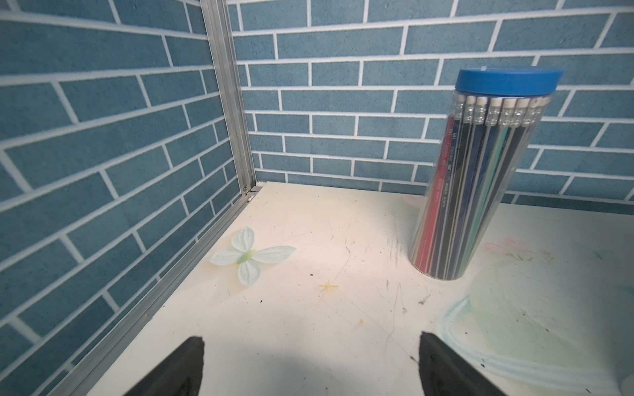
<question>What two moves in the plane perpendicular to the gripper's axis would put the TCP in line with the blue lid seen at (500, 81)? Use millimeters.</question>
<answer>right by 142, then up by 95</answer>
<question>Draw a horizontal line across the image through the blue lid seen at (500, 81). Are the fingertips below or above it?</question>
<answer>below</answer>
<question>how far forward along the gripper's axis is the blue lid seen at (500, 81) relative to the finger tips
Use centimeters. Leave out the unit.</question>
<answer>12.6</answer>
